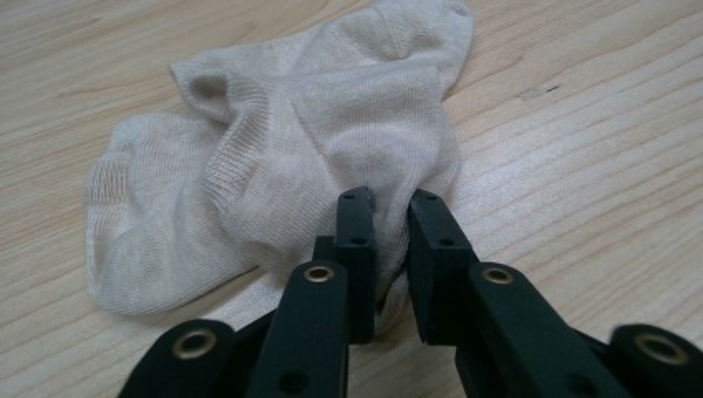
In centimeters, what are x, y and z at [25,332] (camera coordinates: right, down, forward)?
(-10.2, 4.2, 11.2)

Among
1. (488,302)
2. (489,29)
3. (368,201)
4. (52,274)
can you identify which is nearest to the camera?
(488,302)

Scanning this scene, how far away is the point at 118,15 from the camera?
20.1 cm

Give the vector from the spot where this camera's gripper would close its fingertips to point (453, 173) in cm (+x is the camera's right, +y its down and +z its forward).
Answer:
(2.3, -1.6, 0.3)

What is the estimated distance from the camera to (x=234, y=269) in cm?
11.1

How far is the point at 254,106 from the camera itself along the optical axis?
98 mm

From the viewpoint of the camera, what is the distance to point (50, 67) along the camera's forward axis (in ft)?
0.597

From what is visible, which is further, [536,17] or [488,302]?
[536,17]

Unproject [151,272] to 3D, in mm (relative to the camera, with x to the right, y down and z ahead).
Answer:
(-62, 23, 111)

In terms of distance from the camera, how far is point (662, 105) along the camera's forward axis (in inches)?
5.23

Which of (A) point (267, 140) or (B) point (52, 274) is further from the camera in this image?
(B) point (52, 274)

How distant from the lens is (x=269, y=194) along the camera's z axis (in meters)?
0.092

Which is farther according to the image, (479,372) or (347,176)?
(347,176)

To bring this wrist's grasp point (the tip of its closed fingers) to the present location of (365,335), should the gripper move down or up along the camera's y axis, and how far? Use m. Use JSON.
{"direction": "down", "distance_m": 0.022}

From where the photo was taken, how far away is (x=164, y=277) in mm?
110

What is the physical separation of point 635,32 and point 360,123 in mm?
138

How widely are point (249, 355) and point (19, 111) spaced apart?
0.606 feet

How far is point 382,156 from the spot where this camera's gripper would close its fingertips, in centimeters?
2.3

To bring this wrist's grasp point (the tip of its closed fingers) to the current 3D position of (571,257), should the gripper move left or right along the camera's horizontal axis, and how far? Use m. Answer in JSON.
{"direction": "right", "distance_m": 0.056}

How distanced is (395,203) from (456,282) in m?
0.029

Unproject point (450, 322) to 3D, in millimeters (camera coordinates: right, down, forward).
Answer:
(21, 26, 76)

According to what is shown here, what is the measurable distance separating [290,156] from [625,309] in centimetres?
10.1

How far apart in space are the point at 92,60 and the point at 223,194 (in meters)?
0.152

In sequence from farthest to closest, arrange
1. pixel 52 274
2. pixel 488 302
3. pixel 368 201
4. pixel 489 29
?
1. pixel 489 29
2. pixel 52 274
3. pixel 368 201
4. pixel 488 302

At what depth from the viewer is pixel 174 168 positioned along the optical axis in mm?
127

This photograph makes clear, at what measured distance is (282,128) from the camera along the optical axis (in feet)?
0.322

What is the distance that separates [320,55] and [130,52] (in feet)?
0.349
